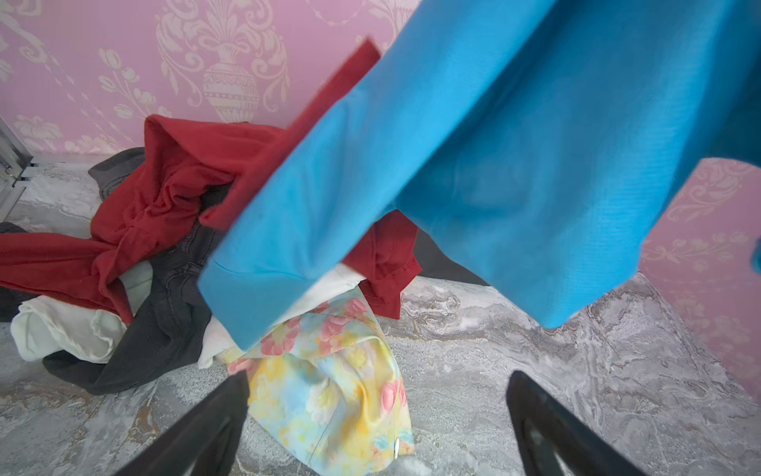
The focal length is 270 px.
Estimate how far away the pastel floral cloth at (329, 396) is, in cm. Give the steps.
True span ≈ 14.8 cm
Edges: (265, 428), (397, 364)
Span in pixels = √((397 − 265)² + (428 − 364)²) = 147 px
Distance = focal length × true span / span in pixels = 270 × 14.8 / 147 = 27.2 cm
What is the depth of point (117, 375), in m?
0.243
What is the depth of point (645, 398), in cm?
42.3
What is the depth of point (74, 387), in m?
0.268
